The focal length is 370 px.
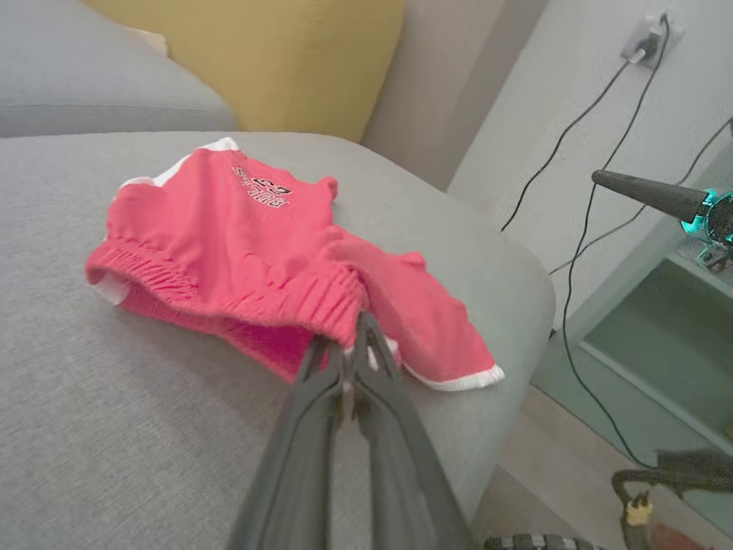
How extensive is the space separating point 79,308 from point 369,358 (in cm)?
19.2

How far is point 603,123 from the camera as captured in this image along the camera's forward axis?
2.974 feet

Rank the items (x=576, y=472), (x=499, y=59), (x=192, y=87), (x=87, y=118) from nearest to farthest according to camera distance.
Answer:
1. (x=87, y=118)
2. (x=192, y=87)
3. (x=576, y=472)
4. (x=499, y=59)

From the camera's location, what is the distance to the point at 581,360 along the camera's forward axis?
0.94m

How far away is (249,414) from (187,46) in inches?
36.80

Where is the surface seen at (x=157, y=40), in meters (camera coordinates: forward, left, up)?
(0.861, 0.496, 0.560)

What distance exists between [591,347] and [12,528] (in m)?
1.06

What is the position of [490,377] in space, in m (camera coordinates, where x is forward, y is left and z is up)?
(0.320, -0.106, -0.088)

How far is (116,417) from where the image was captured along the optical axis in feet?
0.54

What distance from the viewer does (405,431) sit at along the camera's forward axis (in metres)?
0.07

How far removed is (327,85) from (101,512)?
2.593 ft

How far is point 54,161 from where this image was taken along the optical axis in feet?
0.97

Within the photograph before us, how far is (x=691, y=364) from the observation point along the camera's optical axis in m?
1.02

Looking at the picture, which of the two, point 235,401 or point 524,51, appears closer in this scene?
point 235,401

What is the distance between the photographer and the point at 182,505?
154mm

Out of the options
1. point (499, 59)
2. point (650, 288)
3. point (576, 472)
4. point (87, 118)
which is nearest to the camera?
point (87, 118)

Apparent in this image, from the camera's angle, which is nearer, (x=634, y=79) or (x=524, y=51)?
(x=634, y=79)

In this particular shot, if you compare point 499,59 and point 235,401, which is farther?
point 499,59

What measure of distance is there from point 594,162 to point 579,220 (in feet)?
0.47

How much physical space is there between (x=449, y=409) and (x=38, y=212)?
32.4 centimetres

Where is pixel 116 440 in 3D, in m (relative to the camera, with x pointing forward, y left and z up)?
(0.158, 0.114, -0.075)

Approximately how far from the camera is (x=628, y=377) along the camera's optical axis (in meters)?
0.89

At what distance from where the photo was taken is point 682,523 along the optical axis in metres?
0.81
